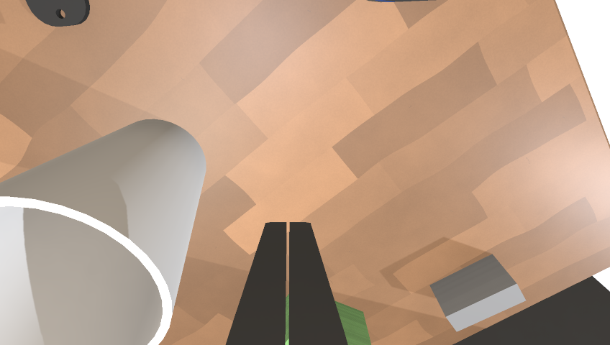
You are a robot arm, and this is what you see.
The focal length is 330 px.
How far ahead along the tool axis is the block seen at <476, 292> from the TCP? Moving straight along its axis, the tool tip reaches the level of the block seen at <476, 292> after 6.1 cm.
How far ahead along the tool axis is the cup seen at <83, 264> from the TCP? Moving straight along its axis, the tool tip reaches the level of the cup seen at <83, 264> after 2.5 cm.
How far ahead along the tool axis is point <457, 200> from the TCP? Moving straight along its axis, the tool tip reaches the level of point <457, 200> after 8.5 cm.
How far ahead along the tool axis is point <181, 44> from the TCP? Moving straight along its axis, the tool tip reaches the level of point <181, 44> after 8.8 cm.
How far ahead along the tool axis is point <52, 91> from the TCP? Moving straight along its axis, the tool tip reaches the level of point <52, 91> after 8.7 cm.
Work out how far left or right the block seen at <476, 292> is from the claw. The lateral offset of the block seen at <476, 292> from the gripper fingertips is 12.5 cm to the right.
